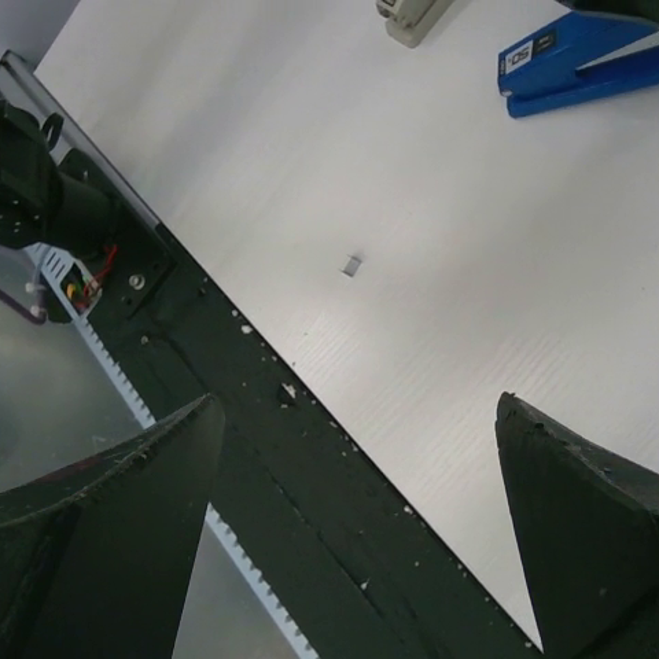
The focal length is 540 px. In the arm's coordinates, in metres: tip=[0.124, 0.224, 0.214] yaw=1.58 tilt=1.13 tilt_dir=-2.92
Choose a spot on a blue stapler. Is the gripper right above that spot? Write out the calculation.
Blue stapler: at (611, 47)
Where the gripper would land: (497, 432)
Gap right in the picture ~ 0.084 m
Gap up in the picture ~ 0.210 m
Picture right, in the arm's axes = (cos(yaw), sin(yaw)) = (cos(1.58), sin(1.58)) = (-0.009, 1.000)
Picture up, in the arm's axes = (-sin(yaw), cos(yaw)) = (-1.000, -0.009)
Move = gap right * picture right + gap up * picture up = 0.084 * (-0.009, 1.000) + 0.210 * (-1.000, -0.009) = (-0.211, 0.082) m
Target = tip + move = (0.124, 0.224) + (-0.211, 0.082) = (-0.087, 0.306) m
Length of the move = sqrt((-0.211)**2 + 0.082**2) = 0.226 m
Lined up (within 0.02 m)? 0.226 >= 0.02, so no
